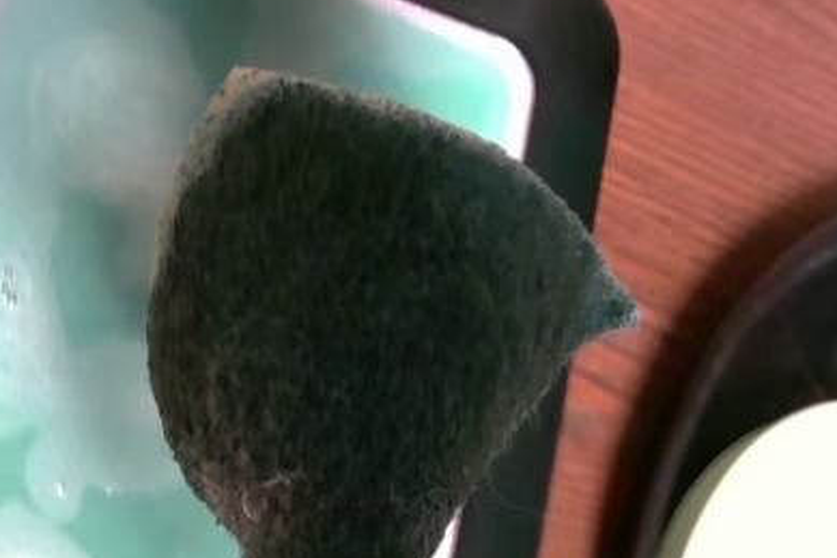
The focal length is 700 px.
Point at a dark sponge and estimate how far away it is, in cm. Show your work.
Position in the image: (386, 287)
Edges: (211, 510), (475, 137)
Apparent size = √((475 − 211)² + (510 − 137)²) = 457 px
Actual size ≈ 4.9 cm
Depth = focal length × actual size / apparent size = 700 × 4.9 / 457 = 7.5 cm
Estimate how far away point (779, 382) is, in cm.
26.0
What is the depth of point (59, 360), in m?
0.189
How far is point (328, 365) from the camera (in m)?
0.069
